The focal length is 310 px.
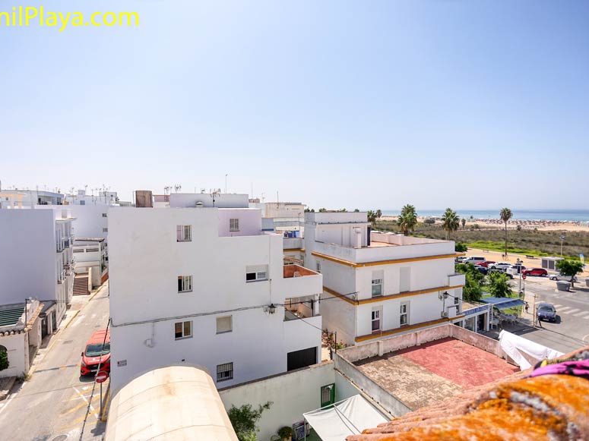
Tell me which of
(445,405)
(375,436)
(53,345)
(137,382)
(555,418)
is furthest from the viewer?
(53,345)

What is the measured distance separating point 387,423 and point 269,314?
14.9 metres

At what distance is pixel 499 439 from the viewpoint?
174 centimetres

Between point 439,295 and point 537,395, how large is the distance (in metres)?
25.1

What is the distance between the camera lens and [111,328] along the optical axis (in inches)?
590

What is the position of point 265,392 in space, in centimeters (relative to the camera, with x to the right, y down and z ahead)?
(-137, 823, 1488)

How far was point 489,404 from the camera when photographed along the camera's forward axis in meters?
2.14

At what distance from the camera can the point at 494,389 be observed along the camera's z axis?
7.18ft

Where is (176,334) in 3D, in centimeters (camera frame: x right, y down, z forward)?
(-606, 589, 1609)

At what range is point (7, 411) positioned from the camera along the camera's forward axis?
631 inches

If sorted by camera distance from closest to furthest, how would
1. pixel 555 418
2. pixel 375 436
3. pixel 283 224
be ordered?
pixel 555 418
pixel 375 436
pixel 283 224

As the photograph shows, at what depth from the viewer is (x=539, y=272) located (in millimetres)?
49980

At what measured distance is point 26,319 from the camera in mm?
20590

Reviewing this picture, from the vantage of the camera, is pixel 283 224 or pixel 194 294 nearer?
pixel 194 294

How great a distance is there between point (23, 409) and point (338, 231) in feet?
76.1

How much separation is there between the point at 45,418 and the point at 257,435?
1071 cm

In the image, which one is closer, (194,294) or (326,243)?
(194,294)

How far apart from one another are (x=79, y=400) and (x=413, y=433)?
21.6m

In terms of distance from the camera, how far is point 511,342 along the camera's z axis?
647 inches

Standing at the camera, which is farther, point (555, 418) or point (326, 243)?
point (326, 243)

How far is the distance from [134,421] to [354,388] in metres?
9.60

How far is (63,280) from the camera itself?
29123mm

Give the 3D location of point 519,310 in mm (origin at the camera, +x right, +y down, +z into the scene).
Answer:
(23859, 9631, 33138)
